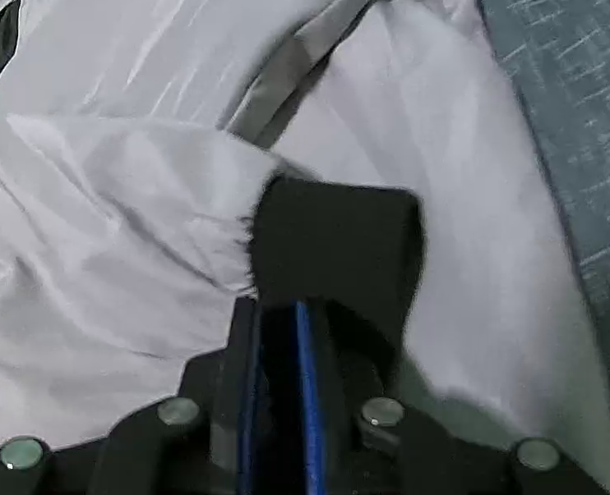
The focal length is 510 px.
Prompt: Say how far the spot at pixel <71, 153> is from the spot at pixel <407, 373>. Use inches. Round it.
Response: 5

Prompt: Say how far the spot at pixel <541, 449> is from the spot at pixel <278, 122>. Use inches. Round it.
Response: 5

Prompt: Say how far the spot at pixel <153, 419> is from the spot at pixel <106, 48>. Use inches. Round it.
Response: 7

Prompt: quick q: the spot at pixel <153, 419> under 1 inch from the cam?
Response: No

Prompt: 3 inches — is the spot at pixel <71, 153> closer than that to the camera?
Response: No

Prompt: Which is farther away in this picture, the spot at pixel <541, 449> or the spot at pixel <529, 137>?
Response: spot at pixel <529, 137>

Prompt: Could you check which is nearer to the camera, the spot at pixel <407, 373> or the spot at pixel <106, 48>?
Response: spot at pixel <407, 373>

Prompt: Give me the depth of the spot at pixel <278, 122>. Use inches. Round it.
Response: 6

